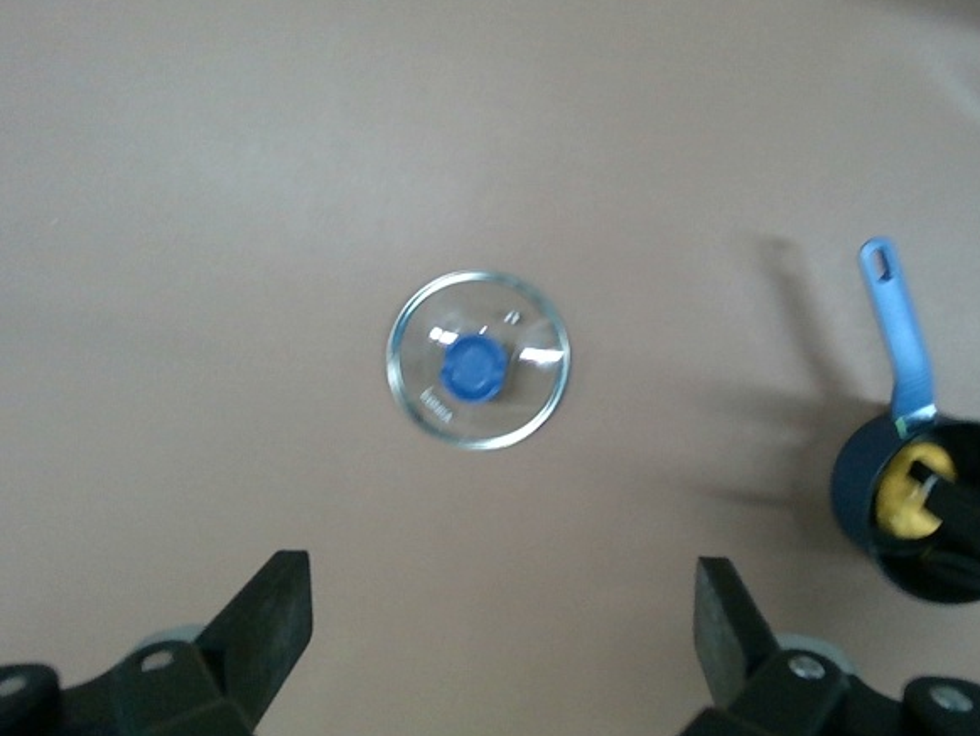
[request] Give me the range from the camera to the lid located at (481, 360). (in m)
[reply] 0.579 m
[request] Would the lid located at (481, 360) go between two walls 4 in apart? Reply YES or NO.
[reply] NO
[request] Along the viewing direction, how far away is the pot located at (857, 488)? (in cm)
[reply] 59.3 cm
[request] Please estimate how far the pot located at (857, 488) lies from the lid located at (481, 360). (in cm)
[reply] 36.1 cm
